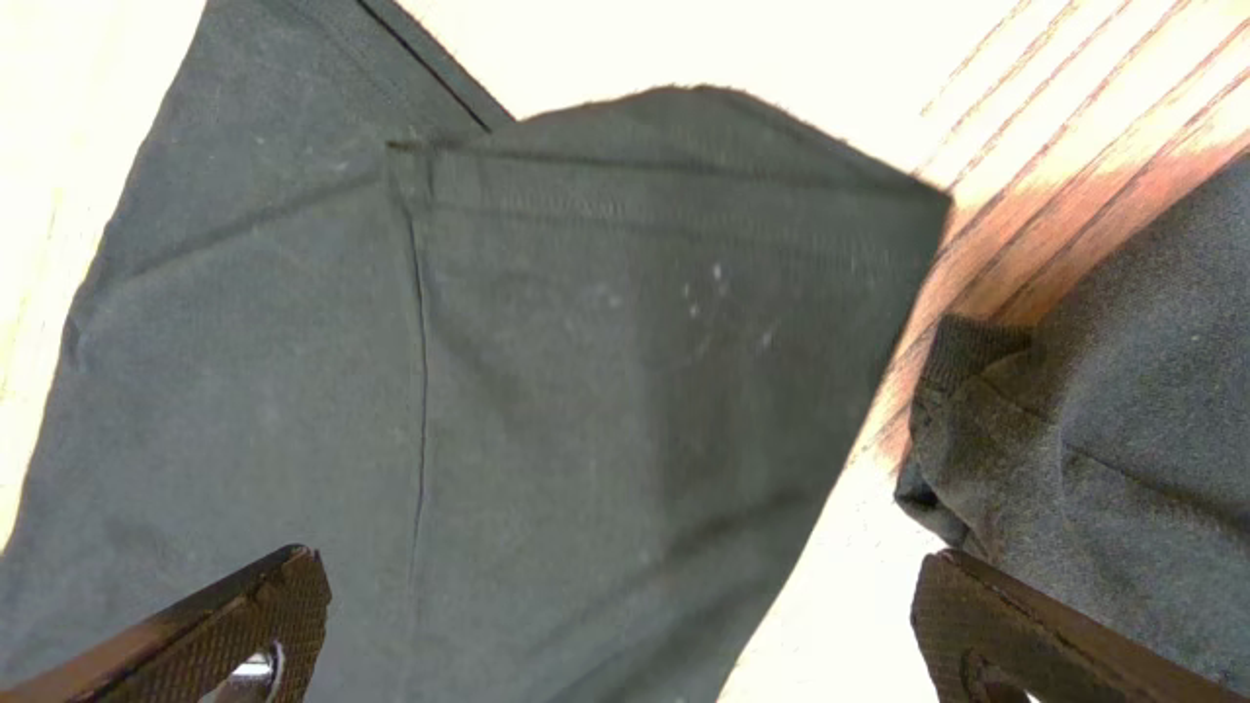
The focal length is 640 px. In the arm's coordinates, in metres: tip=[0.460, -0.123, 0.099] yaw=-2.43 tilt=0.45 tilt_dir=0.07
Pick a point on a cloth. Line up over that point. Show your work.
Cloth: at (475, 350)
Spot straight below the gripper: (747, 413)
Error right in the image ≈ -0.097 m
Error up in the image ≈ 0.013 m
Image right, in the arm's axes = (cos(yaw), sin(yaw)) = (cos(-2.43), sin(-2.43)) = (-0.757, -0.653)
Image up, in the arm's axes = (-sin(yaw), cos(yaw)) = (0.653, -0.757)
Move = error right × image right + error up × image up = -0.097 × (-0.757, -0.653) + 0.013 × (0.653, -0.757) = (0.082, 0.054) m
Goal = tip + move = (0.460, -0.123) + (0.082, 0.054) = (0.542, -0.069) m
Length of the move = √(0.082² + 0.054²) = 0.098 m
Already lined up (within 0.02 m)? 0.098 ≥ 0.02, so no
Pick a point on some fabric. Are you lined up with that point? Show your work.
Fabric: at (1075, 477)
Spot straight below the gripper: (747, 413)
Error right in the image ≈ 0.074 m
Error up in the image ≈ 0.003 m
Image right, in the arm's axes = (cos(yaw), sin(yaw)) = (cos(-2.43), sin(-2.43)) = (-0.757, -0.653)
Image up, in the arm's axes = (-sin(yaw), cos(yaw)) = (0.653, -0.757)
Move = error right × image right + error up × image up = 0.074 × (-0.757, -0.653) + 0.003 × (0.653, -0.757) = (-0.054, -0.051) m
Goal = tip + move = (0.460, -0.123) + (-0.054, -0.051) = (0.406, -0.174) m
Length of the move = √((-0.054)² + (-0.051)²) = 0.074 m
Lined up (within 0.02 m)? 0.074 ≥ 0.02, so no
